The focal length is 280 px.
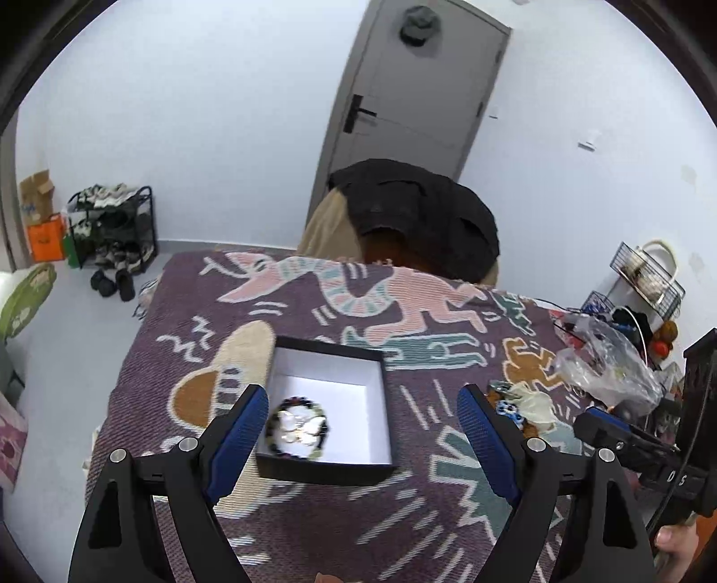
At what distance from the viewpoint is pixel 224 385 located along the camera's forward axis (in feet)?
0.82

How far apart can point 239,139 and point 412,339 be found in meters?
1.49

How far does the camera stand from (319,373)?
10.99 inches

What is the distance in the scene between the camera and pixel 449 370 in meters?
0.35

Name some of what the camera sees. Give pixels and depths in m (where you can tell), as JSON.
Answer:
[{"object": "clear plastic bag", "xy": [605, 359]}, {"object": "shoe rack", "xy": [112, 224]}, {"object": "black garment", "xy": [417, 211], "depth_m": 0.630}]

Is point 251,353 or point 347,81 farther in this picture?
point 347,81

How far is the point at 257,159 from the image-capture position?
1314 millimetres

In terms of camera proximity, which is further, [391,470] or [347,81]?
[347,81]

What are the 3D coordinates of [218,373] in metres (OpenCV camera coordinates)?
(-0.149, 0.065, 0.257)

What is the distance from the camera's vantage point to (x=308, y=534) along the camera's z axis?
0.17 metres

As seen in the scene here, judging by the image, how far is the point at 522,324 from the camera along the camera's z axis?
50.6 cm

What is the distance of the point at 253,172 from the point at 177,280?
132.9cm

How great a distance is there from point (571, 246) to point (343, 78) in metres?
1.38

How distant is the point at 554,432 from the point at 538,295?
0.91 meters

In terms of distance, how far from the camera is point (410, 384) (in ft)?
1.05

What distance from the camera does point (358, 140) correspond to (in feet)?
4.46

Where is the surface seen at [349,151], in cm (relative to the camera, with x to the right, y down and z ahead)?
(-6.6, -91.9, 139.2)

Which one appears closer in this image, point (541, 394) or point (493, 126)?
point (541, 394)
